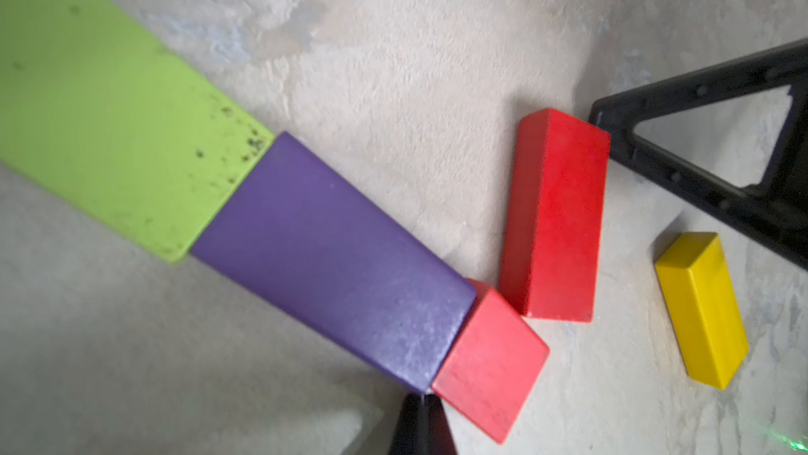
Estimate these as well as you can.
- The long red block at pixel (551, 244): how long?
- 2.3 inches
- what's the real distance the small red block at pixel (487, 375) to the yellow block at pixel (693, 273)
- 4.3 inches
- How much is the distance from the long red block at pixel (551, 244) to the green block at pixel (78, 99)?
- 4.2 inches
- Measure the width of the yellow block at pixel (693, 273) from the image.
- 1.2 inches
